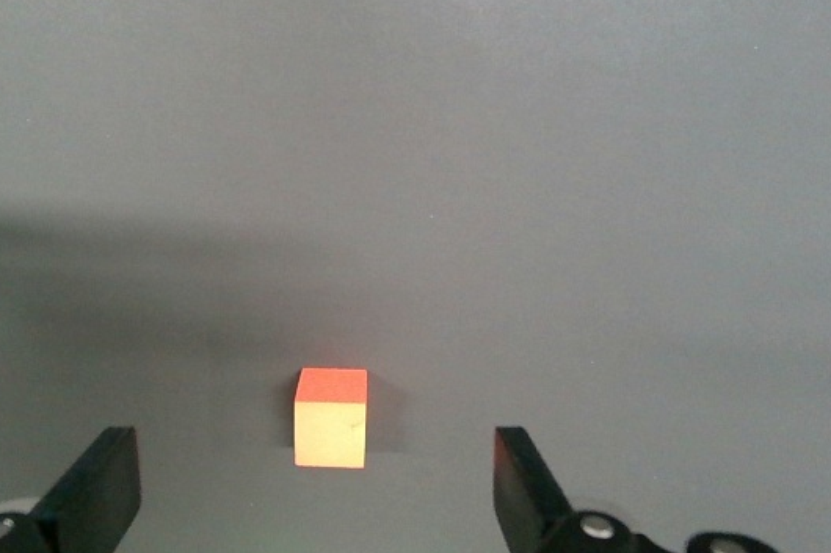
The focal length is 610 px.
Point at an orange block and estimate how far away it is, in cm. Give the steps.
Position in the image: (331, 397)
Opposite edges: (330, 368), (330, 466)
Span in pixels = 466 − 368 = 98 px
Actual span ≈ 8.3 cm
Distance from the camera = focal length × actual span / span in pixels = 610 × 8.3 / 98 = 51.7 cm
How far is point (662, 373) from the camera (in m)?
0.552
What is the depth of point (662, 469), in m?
0.576
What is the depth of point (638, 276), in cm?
52.9
